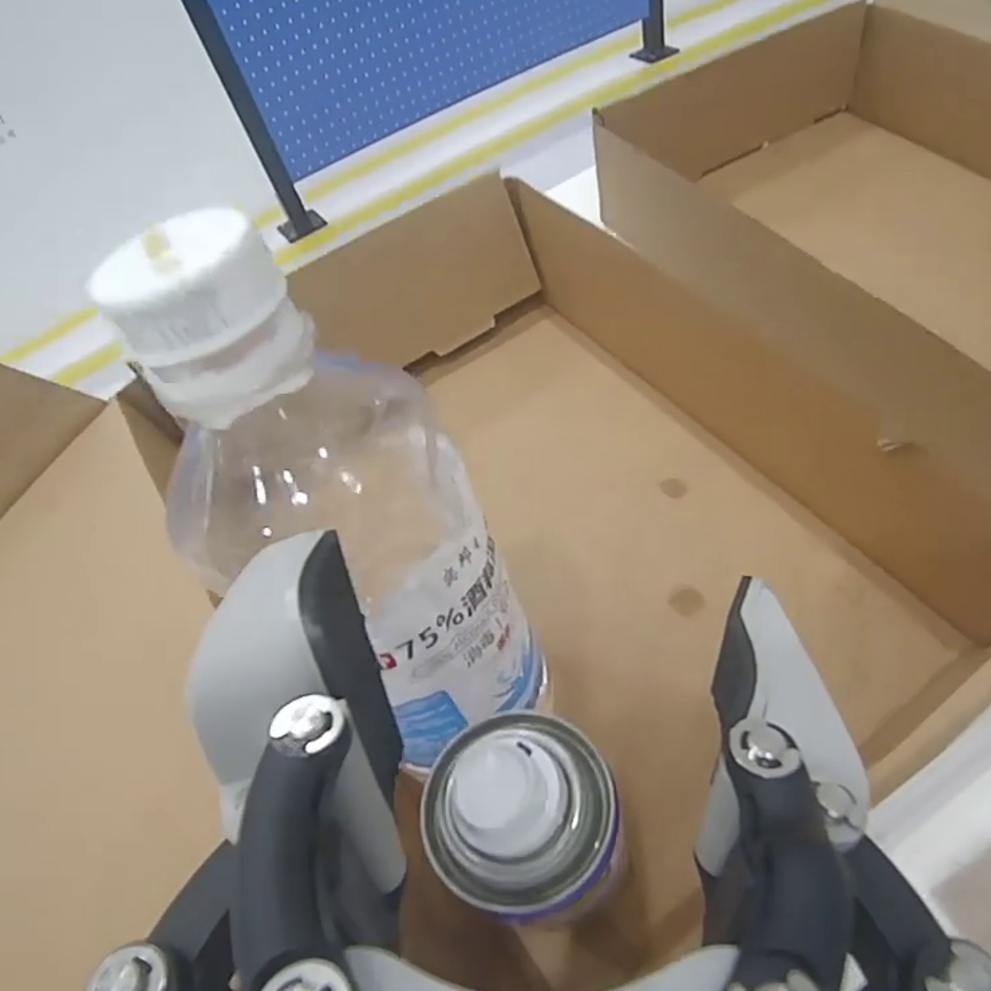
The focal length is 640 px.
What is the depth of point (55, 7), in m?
1.385
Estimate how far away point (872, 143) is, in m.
0.401
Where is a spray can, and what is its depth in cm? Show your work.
Position in the image: (520, 833)
Endpoints: (419, 826), (621, 812)
Size in the image = √((621 - 419)² + (826 - 812)²) = 202 px
Physical size ≈ 4.3 cm
Distance from the camera = focal length × physical size / size in the image = 640 × 4.3 / 202 = 13.6 cm
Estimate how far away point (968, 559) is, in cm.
21.6
